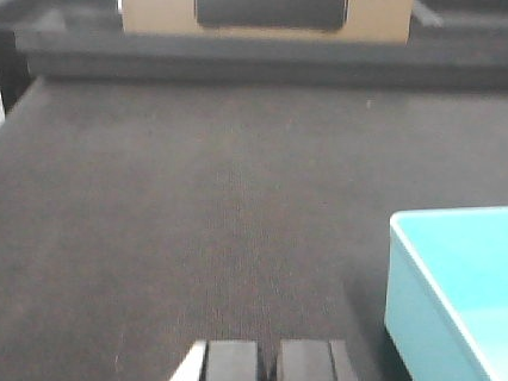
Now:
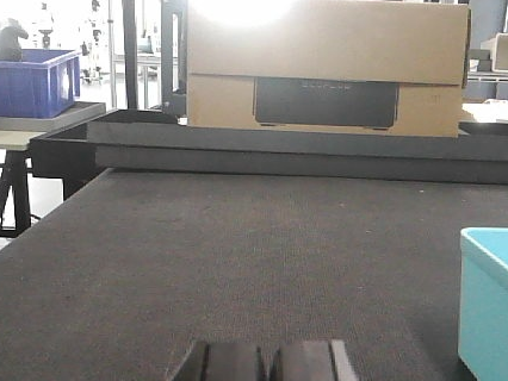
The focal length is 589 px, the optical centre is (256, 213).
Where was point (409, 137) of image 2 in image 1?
[358, 44]
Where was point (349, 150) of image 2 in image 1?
[297, 57]
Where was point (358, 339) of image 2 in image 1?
[296, 308]
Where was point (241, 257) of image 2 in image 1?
[186, 205]
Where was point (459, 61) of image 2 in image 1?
out of view
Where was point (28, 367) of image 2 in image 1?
out of view
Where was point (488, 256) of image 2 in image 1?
[413, 260]
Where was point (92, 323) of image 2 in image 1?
[41, 301]
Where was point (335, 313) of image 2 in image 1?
[276, 276]
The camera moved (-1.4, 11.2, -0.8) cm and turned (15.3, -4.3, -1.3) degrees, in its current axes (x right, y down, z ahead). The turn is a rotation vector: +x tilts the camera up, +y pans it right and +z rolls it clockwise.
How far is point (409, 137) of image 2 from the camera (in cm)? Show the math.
Same point in image 1: (358, 44)
Lens distortion: small
With the camera's turn undone = (358, 44) rotated by (-15.3, 4.3, 1.3) degrees = (402, 207)
Disparity in y = 207 - 137 = 70 px
Pixels from centre = 207 - 213 = -6 px
Depth = (focal length × move down - pixels from centre × move ahead) / disparity = (589 × 11.2 - (-6) × (-0.8)) / 70 = (6596.8 - 4.8) / 70 = 6592 / 70 = 94.2 cm
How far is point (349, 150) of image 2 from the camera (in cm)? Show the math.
Same point in image 1: (297, 57)
Lens distortion: small
With the camera's turn undone = (297, 57) rotated by (-15.3, 4.3, 1.3) degrees = (342, 219)
Disparity in y = 219 - 150 = 69 px
Pixels from centre = 219 - 213 = 6 px
Depth = (focal length × move down - pixels from centre × move ahead) / disparity = (589 × 11.2 - 6 × (-0.8)) / 69 = (6596.8 - (-4.8)) / 69 = 6601.6 / 69 = 95.7 cm
